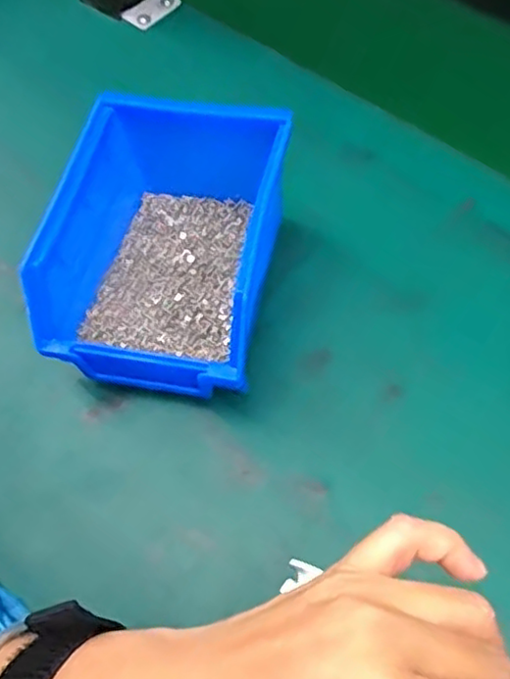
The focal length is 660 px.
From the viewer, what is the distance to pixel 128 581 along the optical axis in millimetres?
314

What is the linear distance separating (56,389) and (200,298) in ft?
0.305

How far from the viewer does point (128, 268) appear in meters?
0.376

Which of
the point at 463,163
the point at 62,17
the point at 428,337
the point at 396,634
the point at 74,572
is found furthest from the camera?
the point at 62,17

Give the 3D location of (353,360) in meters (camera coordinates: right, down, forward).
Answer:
(0.054, 0.011, 0.355)

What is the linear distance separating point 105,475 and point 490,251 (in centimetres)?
24.9

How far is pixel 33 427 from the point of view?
13.95 inches

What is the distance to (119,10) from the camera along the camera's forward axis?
52.2cm

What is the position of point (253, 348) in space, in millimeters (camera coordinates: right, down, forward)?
(-1, 5, 358)

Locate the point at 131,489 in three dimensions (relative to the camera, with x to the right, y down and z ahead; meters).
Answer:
(-0.062, 0.076, 0.332)

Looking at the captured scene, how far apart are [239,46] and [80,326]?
25.8 cm

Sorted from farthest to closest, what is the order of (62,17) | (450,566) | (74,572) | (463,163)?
(62,17), (463,163), (74,572), (450,566)

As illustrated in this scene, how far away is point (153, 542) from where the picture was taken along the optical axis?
32.0 centimetres

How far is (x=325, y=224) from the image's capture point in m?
0.400

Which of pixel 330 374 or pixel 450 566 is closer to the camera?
pixel 450 566

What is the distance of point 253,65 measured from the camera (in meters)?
0.475

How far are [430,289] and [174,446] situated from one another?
168mm

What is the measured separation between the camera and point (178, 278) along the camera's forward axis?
37.7cm

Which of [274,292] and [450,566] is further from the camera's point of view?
[274,292]

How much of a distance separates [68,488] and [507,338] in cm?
24.6

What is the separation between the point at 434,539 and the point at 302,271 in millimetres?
207

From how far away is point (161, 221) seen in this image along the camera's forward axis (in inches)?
15.70
